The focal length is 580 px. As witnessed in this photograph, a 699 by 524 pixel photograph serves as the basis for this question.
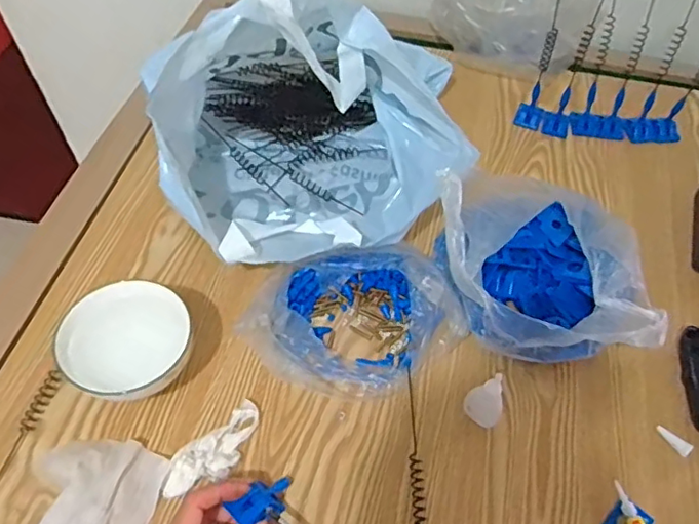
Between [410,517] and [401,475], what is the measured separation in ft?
0.119

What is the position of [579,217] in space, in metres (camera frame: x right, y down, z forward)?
(0.235, -0.045, 0.577)

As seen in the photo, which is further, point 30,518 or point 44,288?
point 44,288

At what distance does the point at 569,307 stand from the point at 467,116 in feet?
1.106

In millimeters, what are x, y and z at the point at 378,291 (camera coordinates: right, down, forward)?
(31, 32, 601)

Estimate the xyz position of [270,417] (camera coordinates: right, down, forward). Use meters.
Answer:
(-0.073, 0.145, 0.532)

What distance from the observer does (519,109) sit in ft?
2.558

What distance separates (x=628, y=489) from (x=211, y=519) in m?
0.362

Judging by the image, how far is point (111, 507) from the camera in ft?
1.574

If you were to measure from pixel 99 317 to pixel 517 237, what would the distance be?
0.413 metres

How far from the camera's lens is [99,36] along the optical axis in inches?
48.17

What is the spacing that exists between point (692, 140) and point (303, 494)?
2.230 ft

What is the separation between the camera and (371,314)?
592mm

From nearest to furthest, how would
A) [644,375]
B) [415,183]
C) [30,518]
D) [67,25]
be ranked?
[30,518] < [644,375] < [415,183] < [67,25]

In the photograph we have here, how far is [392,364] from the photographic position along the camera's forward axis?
22.27 inches

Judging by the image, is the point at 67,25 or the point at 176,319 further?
the point at 67,25

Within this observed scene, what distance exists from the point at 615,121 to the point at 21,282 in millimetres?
746

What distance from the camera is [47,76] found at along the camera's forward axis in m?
1.232

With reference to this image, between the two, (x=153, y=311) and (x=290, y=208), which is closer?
(x=153, y=311)

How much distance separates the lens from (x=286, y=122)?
74.7 centimetres

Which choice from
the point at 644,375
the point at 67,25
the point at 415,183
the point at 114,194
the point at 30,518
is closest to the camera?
the point at 30,518

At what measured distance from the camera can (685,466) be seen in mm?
499

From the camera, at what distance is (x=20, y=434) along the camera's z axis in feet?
1.719
